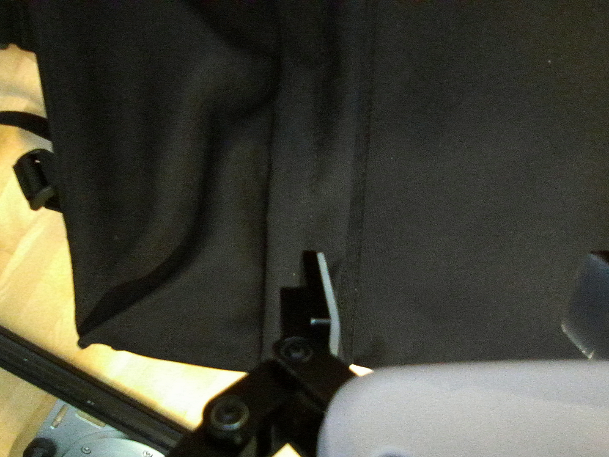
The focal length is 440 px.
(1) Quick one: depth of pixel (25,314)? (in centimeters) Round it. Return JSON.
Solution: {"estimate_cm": 35}
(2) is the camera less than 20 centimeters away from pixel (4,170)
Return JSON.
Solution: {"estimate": false}
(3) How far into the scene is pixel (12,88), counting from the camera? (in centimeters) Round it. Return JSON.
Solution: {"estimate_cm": 30}
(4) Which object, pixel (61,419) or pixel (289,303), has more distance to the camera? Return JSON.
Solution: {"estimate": "pixel (61,419)"}
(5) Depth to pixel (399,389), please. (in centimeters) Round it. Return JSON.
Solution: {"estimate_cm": 8}
